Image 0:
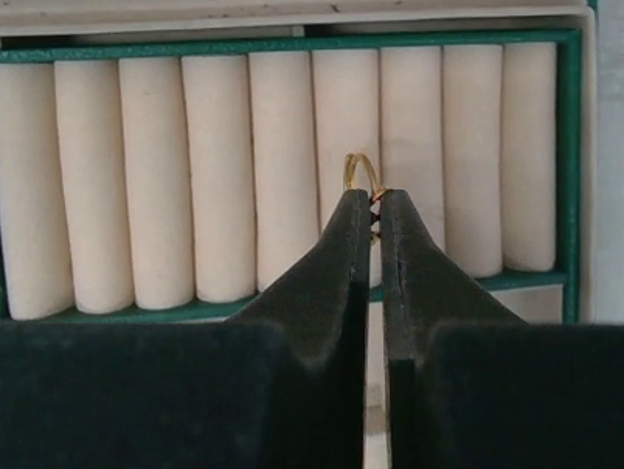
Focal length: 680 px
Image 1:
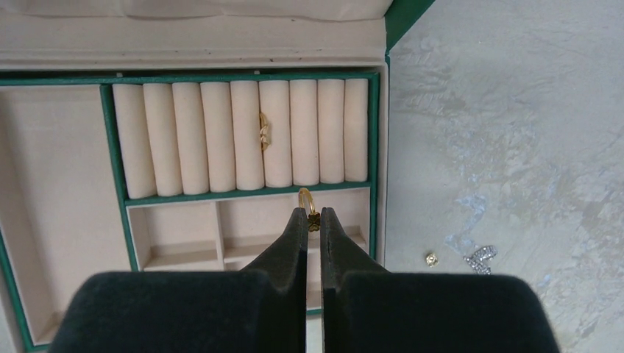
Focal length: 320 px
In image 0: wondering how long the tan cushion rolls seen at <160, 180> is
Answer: Around 0.061 m.
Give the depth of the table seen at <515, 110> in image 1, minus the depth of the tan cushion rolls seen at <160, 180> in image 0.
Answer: 0.105 m.
